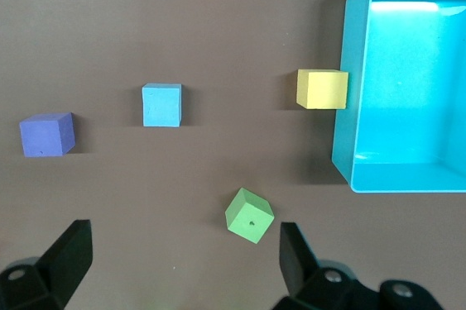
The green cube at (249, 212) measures 80 millimeters across.
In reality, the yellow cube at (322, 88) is 78 millimeters wide.
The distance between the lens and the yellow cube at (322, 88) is 508 millimeters.
